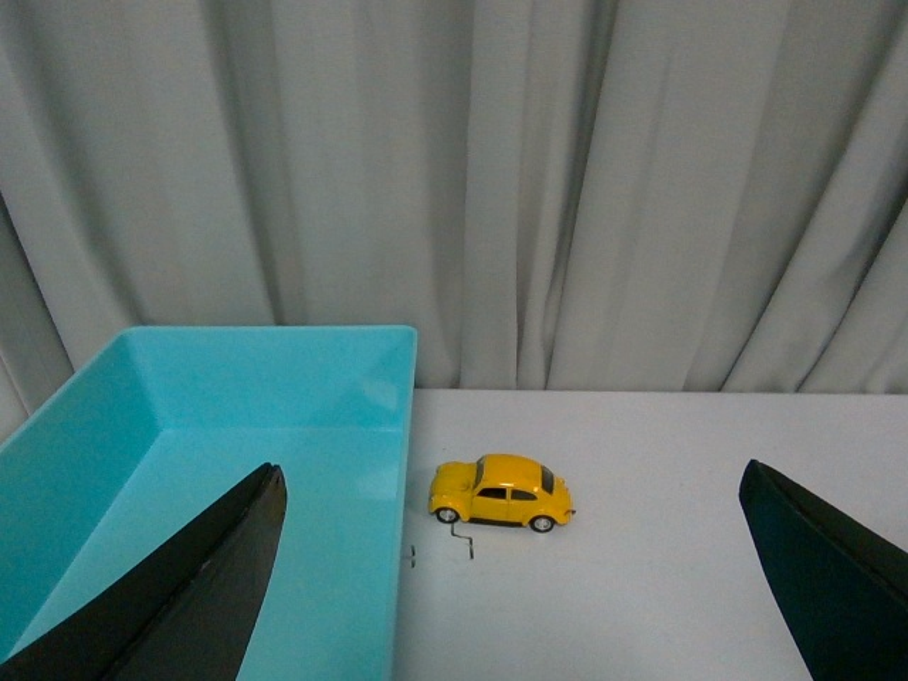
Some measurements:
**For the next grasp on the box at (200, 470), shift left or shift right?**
With the gripper as reference, the box at (200, 470) sits to the left.

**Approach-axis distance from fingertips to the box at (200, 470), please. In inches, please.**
Moving straight along its axis, the tool tip reaches the level of the box at (200, 470) after 11 in.

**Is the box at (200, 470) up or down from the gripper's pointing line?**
For pointing at the box at (200, 470), the required vertical shift in the gripper's own frame is down.

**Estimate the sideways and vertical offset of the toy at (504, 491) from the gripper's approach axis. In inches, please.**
The in-plane displacement from the gripper axis to the toy at (504, 491) amounts to 1 in right and 8 in down.

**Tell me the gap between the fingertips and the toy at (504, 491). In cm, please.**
Straight-line range from the fingertips to the toy at (504, 491): 30 cm.

